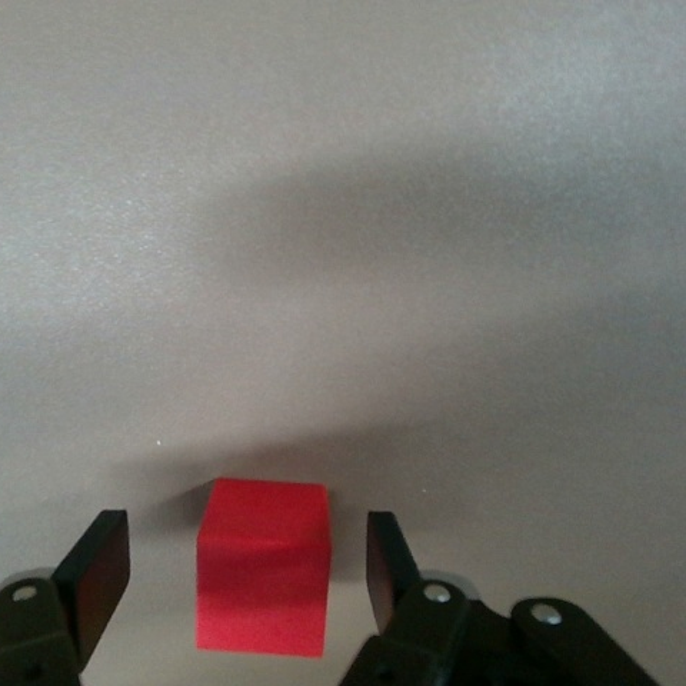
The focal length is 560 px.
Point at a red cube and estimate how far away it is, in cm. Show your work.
Location: (266, 529)
Edges: (256, 652), (269, 481)
Size in pixels = sqrt((269 - 256)^2 + (652 - 481)^2) = 171 px
Real size ≈ 4.7 cm
Depth = focal length * real size / size in pixels = 560 * 4.7 / 171 = 15.4 cm
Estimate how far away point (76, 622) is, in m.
0.119
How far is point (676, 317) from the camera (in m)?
0.152
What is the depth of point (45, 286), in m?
0.159
